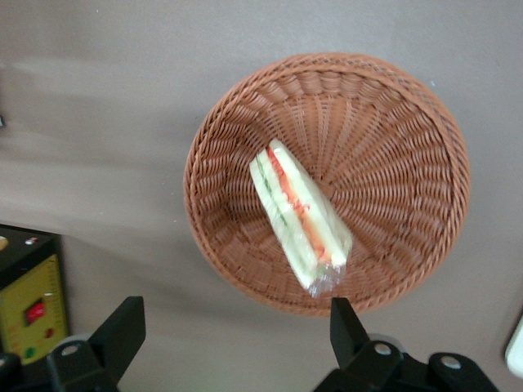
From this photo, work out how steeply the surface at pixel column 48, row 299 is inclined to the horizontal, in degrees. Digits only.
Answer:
90
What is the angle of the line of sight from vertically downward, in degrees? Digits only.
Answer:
21
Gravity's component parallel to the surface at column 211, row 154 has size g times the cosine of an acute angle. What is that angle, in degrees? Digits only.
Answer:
30
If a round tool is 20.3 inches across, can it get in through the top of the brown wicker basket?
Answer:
No
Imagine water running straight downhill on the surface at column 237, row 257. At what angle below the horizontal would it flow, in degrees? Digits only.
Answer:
57
